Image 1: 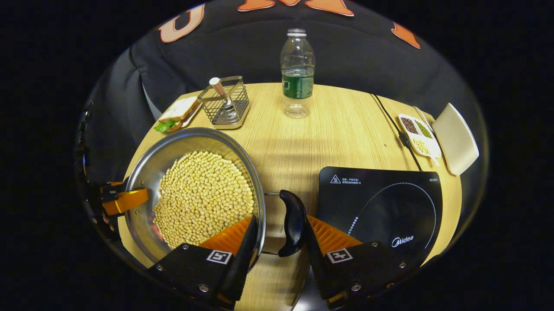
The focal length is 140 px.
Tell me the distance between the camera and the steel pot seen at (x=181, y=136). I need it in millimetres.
178 millimetres
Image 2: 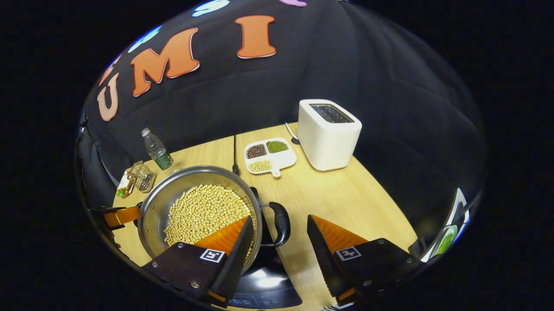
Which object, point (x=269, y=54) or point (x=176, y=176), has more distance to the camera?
point (x=269, y=54)
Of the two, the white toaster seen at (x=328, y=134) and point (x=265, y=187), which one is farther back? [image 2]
point (x=265, y=187)
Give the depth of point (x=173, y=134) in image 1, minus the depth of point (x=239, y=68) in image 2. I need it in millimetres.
-187 millimetres
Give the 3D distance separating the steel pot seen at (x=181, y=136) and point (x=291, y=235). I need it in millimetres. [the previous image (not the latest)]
215 millimetres
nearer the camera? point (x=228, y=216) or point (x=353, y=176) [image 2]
point (x=228, y=216)
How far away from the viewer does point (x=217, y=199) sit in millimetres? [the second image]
238 millimetres
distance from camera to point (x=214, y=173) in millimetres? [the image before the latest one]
191 millimetres
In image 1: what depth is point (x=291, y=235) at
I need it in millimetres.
109 millimetres
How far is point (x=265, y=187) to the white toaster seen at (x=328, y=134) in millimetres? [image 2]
207 millimetres
